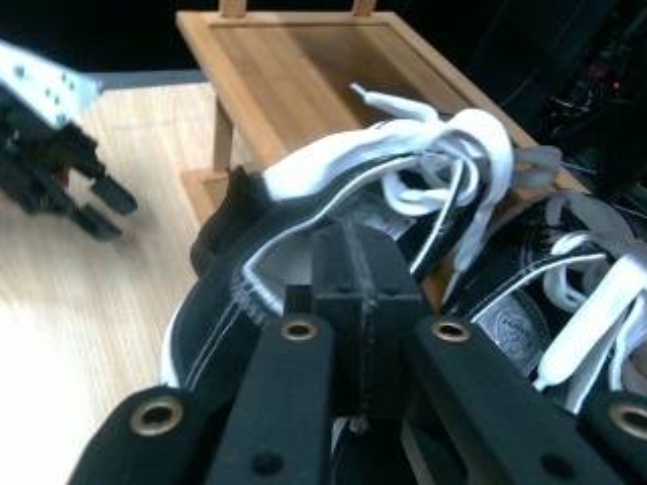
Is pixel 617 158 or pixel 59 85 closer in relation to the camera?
pixel 59 85

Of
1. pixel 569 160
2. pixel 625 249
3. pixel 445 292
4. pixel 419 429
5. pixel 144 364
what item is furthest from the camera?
pixel 569 160

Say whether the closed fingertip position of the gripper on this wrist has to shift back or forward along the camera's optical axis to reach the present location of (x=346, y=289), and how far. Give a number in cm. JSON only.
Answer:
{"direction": "back", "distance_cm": 2.7}

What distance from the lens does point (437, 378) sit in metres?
0.065

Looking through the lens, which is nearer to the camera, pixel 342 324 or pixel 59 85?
pixel 342 324

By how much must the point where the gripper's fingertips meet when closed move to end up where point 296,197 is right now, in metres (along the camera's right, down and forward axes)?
(-0.014, -0.023, 0.052)

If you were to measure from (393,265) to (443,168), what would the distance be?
9.7 centimetres

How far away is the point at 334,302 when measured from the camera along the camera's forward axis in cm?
8.2

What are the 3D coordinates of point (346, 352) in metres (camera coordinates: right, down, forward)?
(0.004, 0.021, 0.083)

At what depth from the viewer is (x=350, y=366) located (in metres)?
0.083

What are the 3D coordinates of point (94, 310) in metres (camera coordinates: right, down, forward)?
(-0.203, 0.060, 0.379)

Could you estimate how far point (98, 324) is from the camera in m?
0.372

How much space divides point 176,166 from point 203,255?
0.565 feet

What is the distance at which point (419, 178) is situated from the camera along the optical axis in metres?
0.185

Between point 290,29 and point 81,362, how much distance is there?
338mm

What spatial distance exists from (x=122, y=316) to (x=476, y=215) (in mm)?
322

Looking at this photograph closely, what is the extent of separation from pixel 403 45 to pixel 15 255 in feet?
1.364

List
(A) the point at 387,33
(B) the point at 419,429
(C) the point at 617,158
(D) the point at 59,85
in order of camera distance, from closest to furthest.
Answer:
(B) the point at 419,429 < (D) the point at 59,85 < (A) the point at 387,33 < (C) the point at 617,158

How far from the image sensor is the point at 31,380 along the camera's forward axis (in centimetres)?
33.1

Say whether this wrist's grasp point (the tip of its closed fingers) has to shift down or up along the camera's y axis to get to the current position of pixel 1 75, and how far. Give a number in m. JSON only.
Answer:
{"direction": "up", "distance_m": 0.121}

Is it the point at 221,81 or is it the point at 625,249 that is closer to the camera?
the point at 625,249

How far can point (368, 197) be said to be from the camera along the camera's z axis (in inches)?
6.91

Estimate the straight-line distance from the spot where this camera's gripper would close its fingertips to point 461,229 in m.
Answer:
0.090

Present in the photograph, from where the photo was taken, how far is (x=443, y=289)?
0.212m

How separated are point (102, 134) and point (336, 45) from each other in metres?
0.307

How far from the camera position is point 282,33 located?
386mm

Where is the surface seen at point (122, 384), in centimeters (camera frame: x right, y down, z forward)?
(-16.2, 11.5, 34.7)
